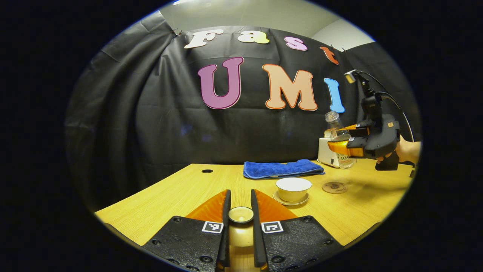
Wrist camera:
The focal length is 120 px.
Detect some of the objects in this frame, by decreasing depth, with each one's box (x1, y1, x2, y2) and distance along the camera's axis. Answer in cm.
- colorful letter: [198, 57, 244, 109]; 59.4 cm
- colorful letter: [324, 78, 345, 113]; 57.6 cm
- colorful letter: [262, 64, 317, 111]; 55.0 cm
- blue towel: [243, 159, 325, 179]; 43.8 cm
- round brown coaster: [322, 182, 348, 194]; 25.9 cm
- white bowl: [276, 178, 312, 202]; 21.4 cm

